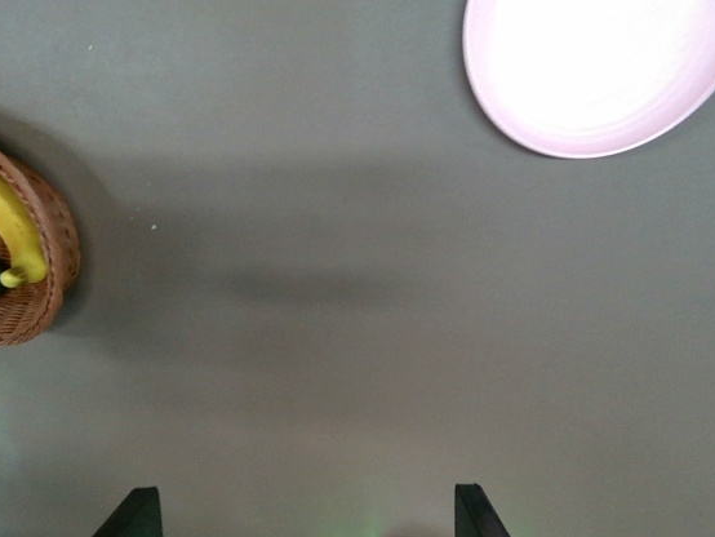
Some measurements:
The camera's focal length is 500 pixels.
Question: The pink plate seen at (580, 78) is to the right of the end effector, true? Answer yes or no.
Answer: yes

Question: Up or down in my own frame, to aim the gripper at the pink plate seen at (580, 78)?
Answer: Move the gripper up.

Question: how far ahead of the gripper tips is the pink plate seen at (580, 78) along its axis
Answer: Close to 10.1in.

